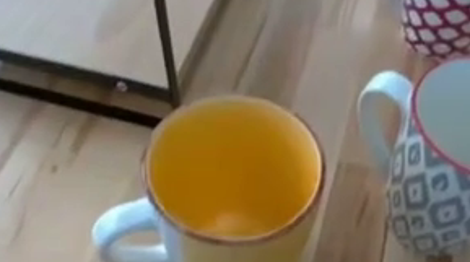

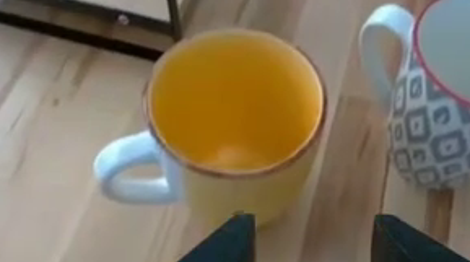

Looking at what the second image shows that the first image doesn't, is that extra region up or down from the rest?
Down.
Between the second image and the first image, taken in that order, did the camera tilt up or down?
Up.
